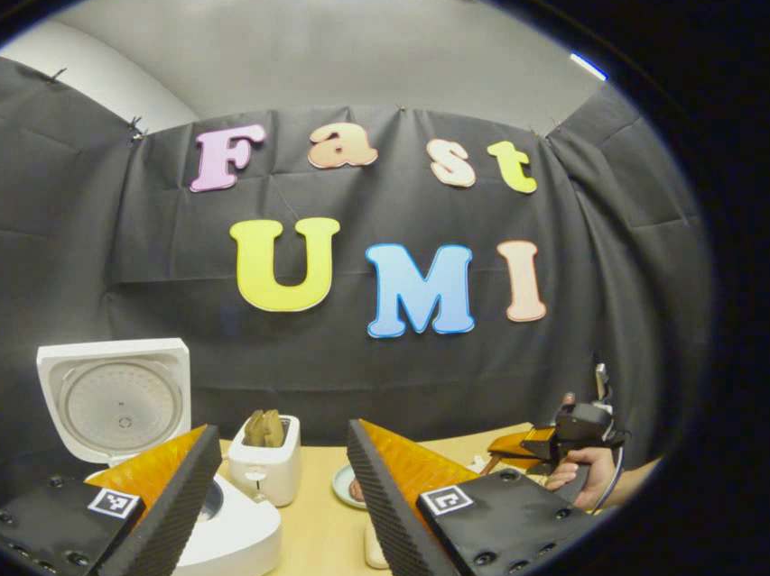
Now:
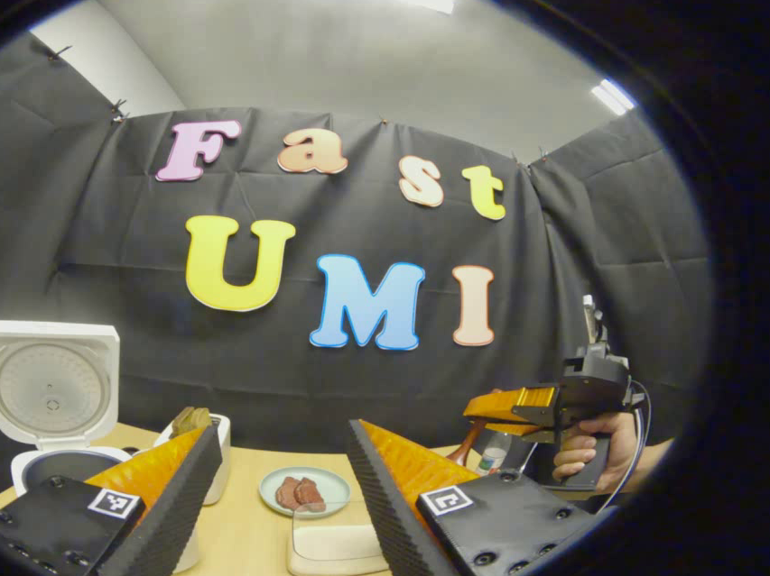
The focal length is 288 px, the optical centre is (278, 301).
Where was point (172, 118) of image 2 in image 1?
[194, 129]
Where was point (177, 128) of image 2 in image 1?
[201, 138]
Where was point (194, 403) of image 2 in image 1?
[263, 406]
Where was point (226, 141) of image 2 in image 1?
[253, 145]
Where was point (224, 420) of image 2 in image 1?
[293, 420]
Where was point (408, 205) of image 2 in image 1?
[444, 188]
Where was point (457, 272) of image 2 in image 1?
[501, 249]
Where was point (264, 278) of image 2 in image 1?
[315, 276]
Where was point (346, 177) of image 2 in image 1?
[378, 167]
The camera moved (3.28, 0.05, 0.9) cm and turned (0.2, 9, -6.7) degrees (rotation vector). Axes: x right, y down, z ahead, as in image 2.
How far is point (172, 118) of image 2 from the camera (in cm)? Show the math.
In image 1: (194, 129)
Lens distortion: too large to triangulate
Depth ≈ 98.6 cm
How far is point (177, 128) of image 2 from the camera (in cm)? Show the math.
In image 1: (201, 138)
Lens distortion: too large to triangulate
Depth ≈ 95.9 cm
